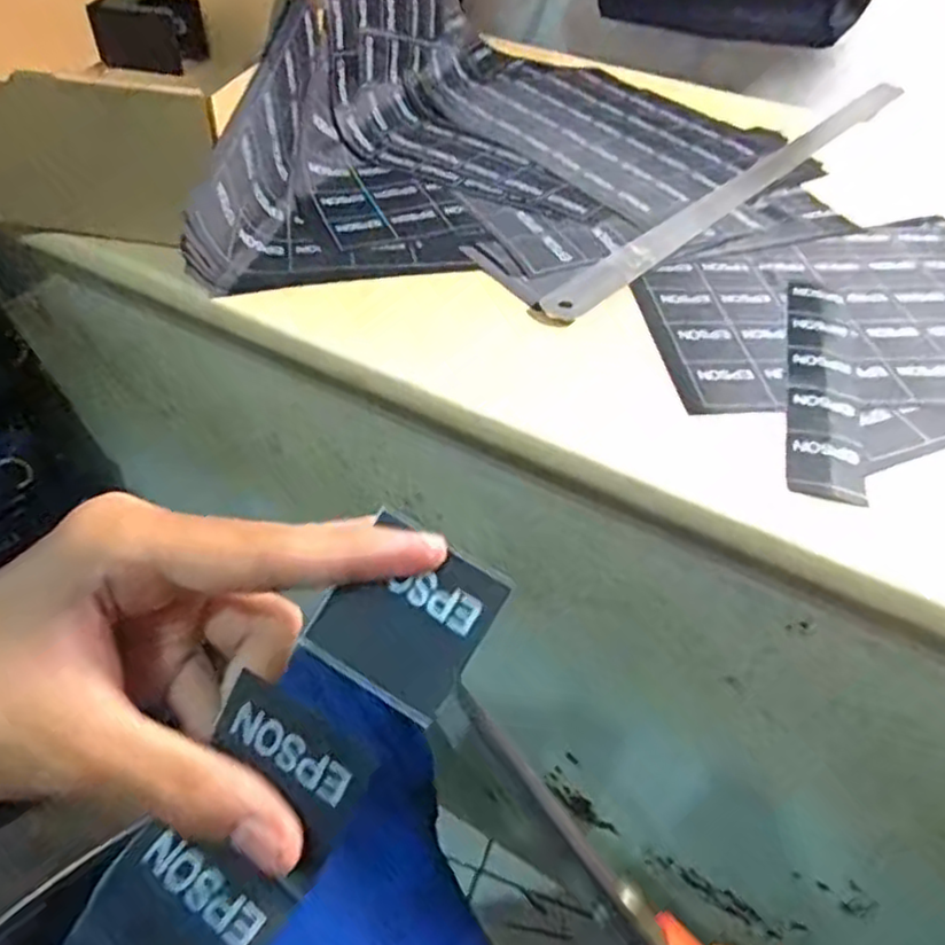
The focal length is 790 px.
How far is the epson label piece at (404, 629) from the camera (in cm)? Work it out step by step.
Endpoints: (450, 551), (365, 690)
Real span ≈ 4.2 cm
Span in pixels = √((450 - 365)² + (690 - 551)²) = 163 px
Depth = focal length × real span / span in pixels = 790 × 4.2 / 163 = 20.4 cm
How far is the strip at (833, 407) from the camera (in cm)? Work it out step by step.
Endpoints: (823, 287), (823, 499)
Real span ≈ 12.1 cm
Span in pixels = 499 - 287 = 212 px
Depth = focal length × real span / span in pixels = 790 × 12.1 / 212 = 45.1 cm
